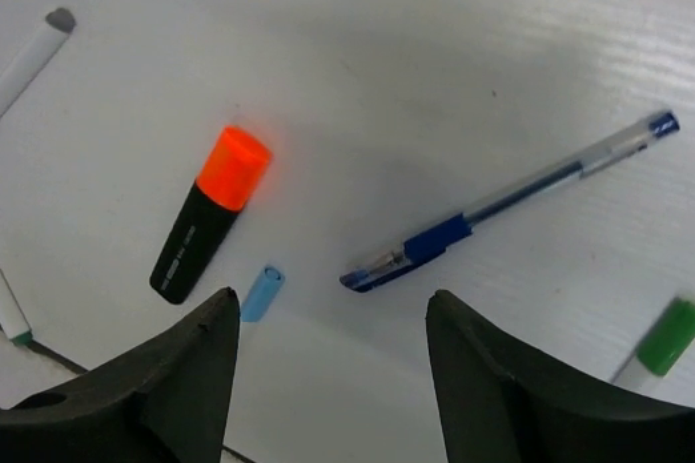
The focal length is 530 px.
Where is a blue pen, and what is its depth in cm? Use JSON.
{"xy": [388, 265], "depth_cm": 23.8}
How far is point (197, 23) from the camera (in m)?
0.25
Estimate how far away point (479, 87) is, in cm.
20.8
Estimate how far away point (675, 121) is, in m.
0.18
